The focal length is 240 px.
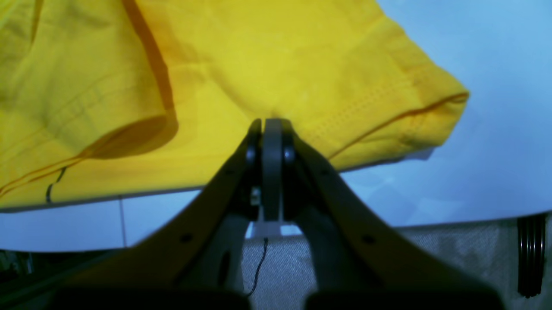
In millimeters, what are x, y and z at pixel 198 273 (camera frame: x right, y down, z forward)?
(-18, 27, 53)

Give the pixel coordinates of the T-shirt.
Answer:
[258, 56]

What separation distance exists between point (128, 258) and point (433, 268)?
0.215 feet

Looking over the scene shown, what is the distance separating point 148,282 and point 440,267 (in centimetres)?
6.0

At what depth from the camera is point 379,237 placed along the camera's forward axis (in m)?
0.058

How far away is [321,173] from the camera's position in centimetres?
8.3

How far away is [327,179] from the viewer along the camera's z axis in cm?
8.0

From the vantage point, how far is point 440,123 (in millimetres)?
143

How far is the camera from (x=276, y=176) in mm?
91

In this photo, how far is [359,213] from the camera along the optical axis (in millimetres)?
65

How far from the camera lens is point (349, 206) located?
6.8cm

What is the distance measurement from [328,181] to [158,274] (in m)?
0.054

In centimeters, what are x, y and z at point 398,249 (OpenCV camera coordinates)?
(2.8, 2.2, 5.4)

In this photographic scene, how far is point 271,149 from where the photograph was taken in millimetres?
92
